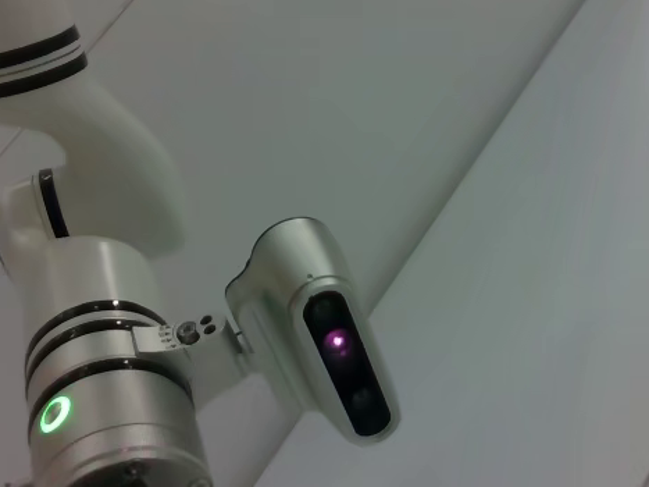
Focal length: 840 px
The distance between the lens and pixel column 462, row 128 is 30.5 inches.
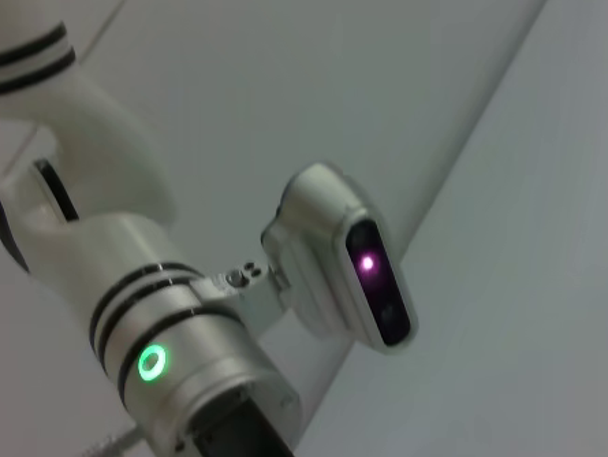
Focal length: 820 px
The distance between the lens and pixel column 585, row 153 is 25.1 inches.
